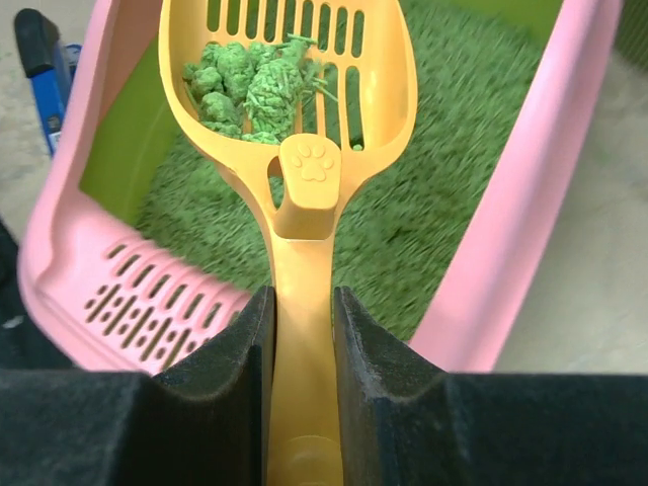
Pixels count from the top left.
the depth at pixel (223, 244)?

12.1 in

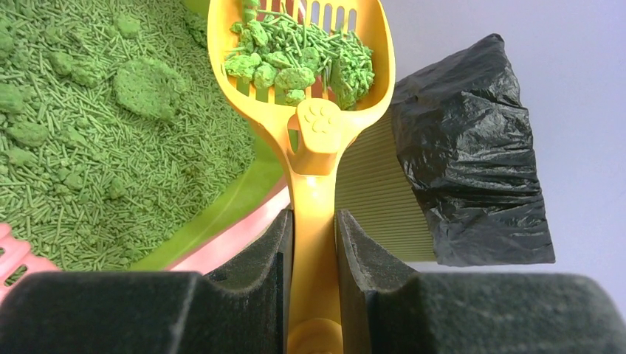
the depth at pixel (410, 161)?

10.8 in

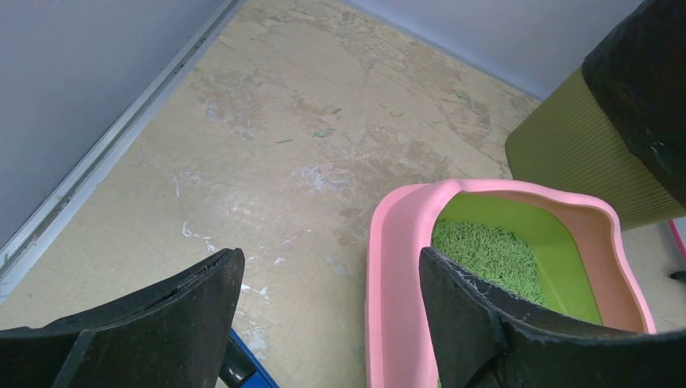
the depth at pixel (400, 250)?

12.3 in

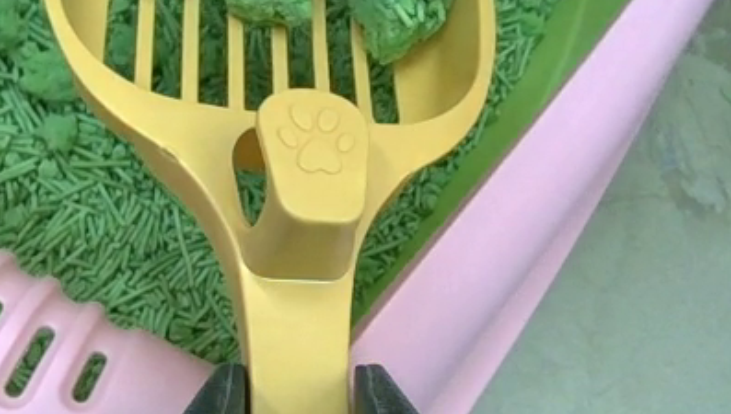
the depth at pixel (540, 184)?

6.2 in

